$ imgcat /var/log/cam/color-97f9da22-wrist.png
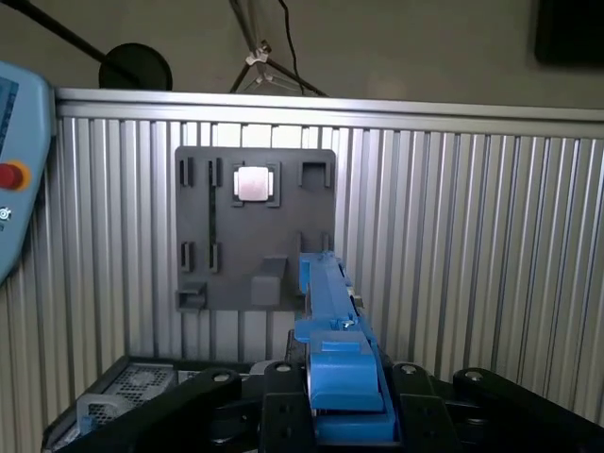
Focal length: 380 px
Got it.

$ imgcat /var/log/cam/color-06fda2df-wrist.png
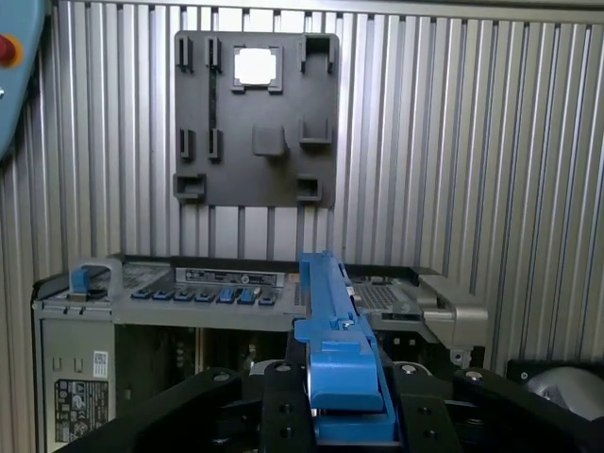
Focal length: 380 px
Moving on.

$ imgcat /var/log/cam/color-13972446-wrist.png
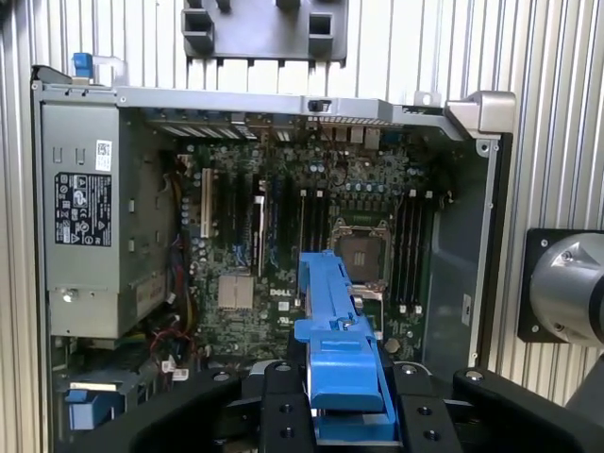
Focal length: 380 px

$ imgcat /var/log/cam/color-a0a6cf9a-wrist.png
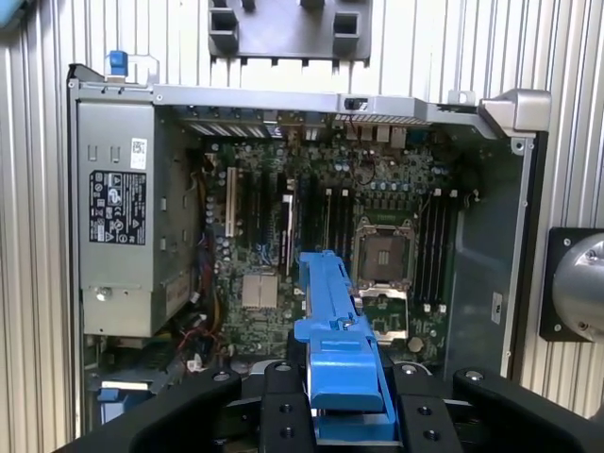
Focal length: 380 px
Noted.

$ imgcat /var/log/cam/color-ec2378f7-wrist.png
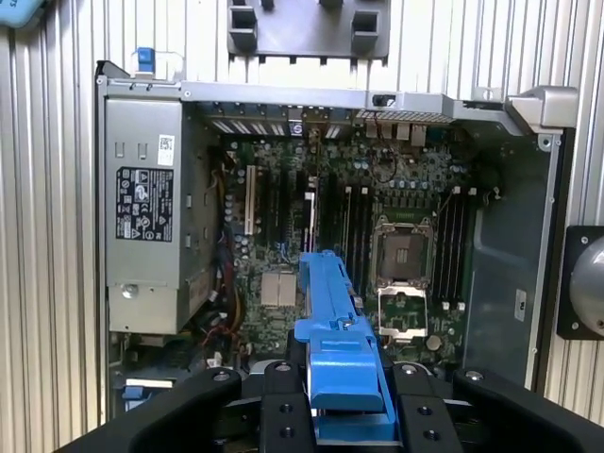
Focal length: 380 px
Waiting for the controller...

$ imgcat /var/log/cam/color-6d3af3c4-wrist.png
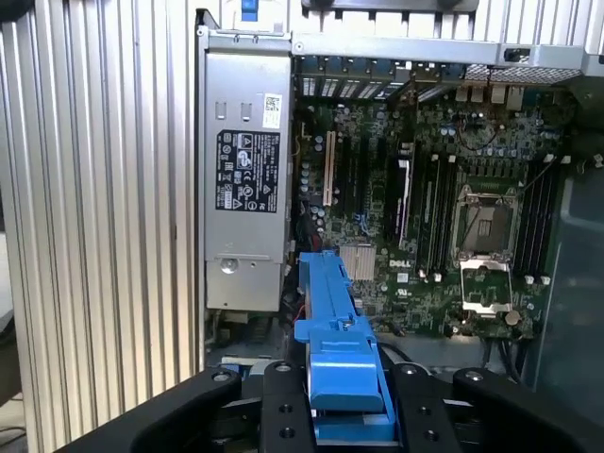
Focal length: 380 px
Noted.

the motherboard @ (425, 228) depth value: 458mm.
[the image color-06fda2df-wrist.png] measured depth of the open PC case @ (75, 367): 345mm.
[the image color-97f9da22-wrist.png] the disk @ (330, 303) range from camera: 163mm.
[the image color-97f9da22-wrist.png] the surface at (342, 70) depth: 1262mm.
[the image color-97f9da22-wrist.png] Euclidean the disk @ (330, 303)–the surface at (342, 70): 1247mm.
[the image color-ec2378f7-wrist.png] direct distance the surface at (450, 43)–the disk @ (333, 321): 465mm.
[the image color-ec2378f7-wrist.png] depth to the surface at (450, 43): 476mm.
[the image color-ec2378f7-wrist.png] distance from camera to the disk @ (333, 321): 149mm.
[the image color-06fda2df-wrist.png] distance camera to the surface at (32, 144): 483mm.
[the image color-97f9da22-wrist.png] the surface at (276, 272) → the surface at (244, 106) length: 226mm.
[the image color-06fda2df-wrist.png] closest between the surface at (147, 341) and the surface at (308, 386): The surface at (308, 386).
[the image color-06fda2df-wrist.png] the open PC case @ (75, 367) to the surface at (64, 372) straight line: 11mm.
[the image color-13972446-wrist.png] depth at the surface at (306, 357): 129mm.
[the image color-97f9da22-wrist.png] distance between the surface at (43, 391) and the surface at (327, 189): 491mm.
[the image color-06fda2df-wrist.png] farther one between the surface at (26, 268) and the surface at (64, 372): The surface at (26, 268).
